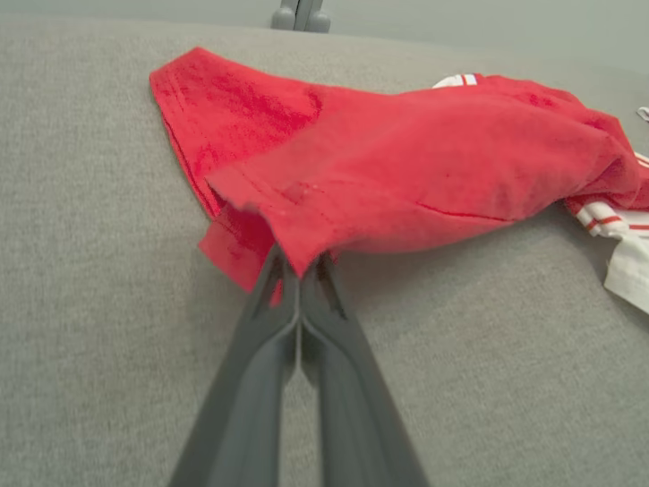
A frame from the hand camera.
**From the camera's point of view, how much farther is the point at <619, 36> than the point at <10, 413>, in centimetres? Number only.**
87.6

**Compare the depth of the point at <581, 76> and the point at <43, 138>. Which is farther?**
point at <581, 76>

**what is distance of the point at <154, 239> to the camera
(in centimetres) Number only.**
20.6

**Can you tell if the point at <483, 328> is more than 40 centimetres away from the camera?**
no

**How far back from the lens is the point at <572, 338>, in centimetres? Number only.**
25.2

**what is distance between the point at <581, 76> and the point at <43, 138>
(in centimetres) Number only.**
56.9

